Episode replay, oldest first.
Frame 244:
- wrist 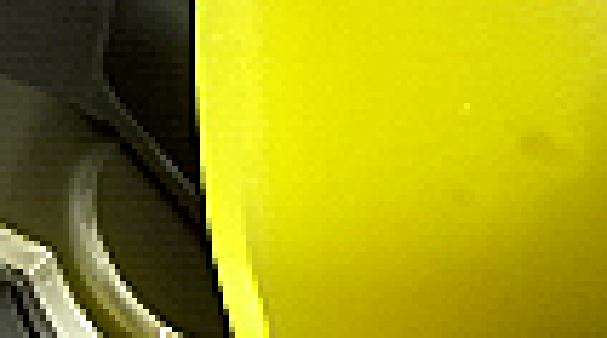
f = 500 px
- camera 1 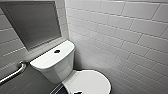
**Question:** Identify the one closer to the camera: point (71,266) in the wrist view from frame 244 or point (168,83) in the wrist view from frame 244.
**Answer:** point (71,266) in the wrist view from frame 244

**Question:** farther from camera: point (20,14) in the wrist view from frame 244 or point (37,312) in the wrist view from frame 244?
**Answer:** point (20,14) in the wrist view from frame 244

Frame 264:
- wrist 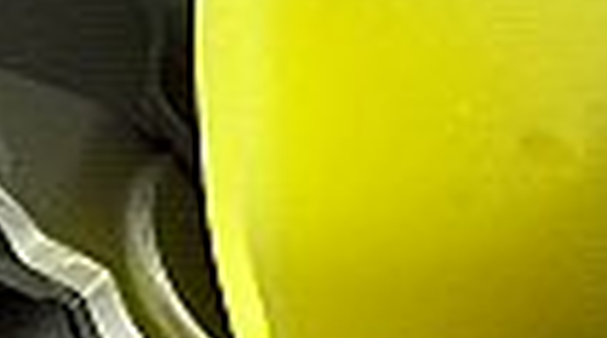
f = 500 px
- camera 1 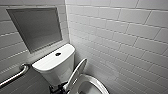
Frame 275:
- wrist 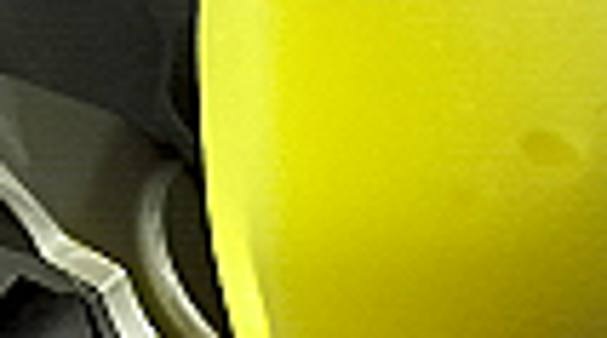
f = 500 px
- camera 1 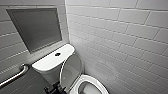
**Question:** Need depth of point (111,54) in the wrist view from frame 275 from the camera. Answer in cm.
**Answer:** 30.6

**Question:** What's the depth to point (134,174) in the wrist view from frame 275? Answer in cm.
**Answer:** 20.7

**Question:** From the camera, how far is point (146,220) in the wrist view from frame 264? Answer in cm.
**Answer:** 17.6

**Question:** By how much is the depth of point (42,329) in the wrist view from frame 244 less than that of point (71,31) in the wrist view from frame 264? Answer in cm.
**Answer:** 12.4

